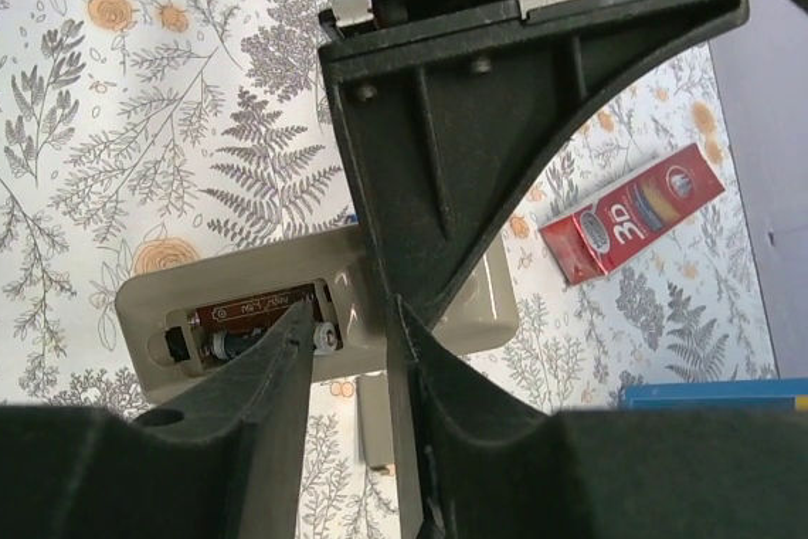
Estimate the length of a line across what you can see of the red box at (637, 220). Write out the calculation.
Real size ≈ 5.7 cm
Endpoints: (615, 183), (650, 242)
Size in pixels = √((650 - 615)² + (242 - 183)²) = 69 px
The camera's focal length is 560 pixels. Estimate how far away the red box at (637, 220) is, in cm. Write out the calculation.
Depth = focal length · real size / size in pixels = 560 · 5.7 / 69 = 46.3 cm
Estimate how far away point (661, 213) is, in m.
0.48
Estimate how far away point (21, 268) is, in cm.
29.9
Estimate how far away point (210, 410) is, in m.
0.08
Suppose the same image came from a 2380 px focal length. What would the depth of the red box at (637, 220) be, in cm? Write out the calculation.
Depth = focal length · real size / size in pixels = 2380 · 5.7 / 69 = 196.6 cm
